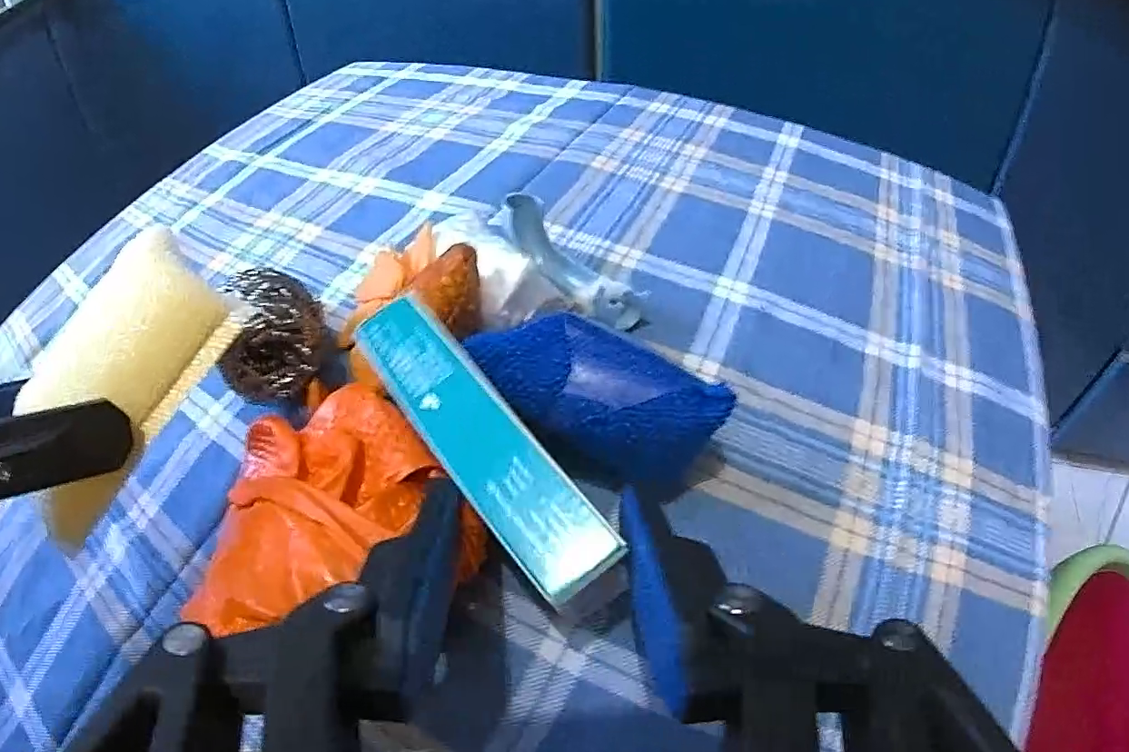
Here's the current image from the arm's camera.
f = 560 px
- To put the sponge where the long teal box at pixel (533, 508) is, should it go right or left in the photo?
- right
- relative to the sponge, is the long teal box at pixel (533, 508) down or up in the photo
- down
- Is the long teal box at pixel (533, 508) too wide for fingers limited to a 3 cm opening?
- no
